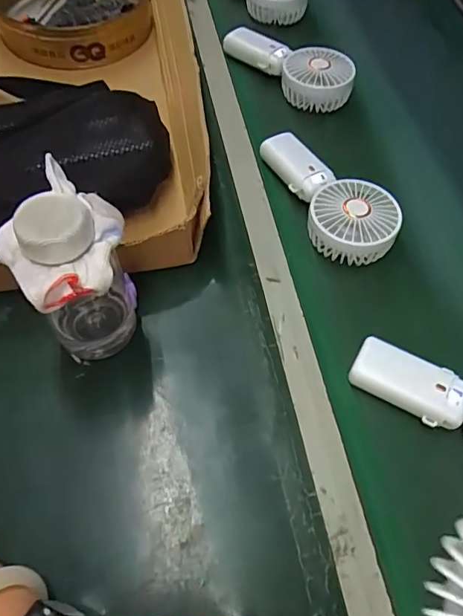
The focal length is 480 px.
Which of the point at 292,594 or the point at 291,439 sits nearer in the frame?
the point at 292,594

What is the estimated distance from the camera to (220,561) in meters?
0.33

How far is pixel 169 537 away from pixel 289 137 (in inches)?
16.51

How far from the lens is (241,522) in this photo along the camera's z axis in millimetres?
347

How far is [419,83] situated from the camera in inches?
23.45

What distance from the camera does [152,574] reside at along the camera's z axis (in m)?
0.33

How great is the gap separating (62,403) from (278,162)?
356mm

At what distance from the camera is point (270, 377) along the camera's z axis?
40.1 cm

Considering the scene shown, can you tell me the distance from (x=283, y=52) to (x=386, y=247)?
1.025 feet

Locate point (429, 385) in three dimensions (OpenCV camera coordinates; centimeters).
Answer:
(15.9, 6.2, 38.3)

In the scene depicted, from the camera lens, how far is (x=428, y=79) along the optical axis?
59.9 cm

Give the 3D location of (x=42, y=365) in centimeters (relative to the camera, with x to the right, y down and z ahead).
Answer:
(-15.0, 4.6, 39.8)

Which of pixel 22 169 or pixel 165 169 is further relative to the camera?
pixel 165 169

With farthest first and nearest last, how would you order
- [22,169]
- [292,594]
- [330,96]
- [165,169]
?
[330,96] > [165,169] > [22,169] > [292,594]

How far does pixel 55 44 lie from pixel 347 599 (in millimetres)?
596

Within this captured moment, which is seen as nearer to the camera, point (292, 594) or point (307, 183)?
point (292, 594)

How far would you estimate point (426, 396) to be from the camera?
1.252 feet

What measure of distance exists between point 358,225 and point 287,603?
31.6 centimetres

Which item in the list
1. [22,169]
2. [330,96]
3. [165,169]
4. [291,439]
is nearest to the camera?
[291,439]

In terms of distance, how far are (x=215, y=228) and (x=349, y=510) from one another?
0.907 feet

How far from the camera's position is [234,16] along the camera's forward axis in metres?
0.76

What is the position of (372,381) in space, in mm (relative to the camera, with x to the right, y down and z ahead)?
(115, 60, 392)

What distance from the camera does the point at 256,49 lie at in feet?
1.99
